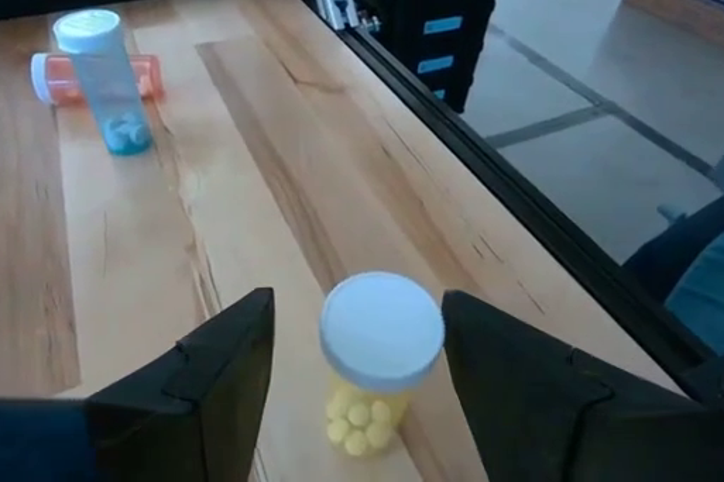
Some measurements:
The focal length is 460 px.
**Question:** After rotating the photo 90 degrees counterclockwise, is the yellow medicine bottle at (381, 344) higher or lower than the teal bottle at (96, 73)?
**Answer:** Higher.

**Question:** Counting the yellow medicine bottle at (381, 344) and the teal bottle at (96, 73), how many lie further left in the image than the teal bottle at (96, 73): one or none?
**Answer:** None.

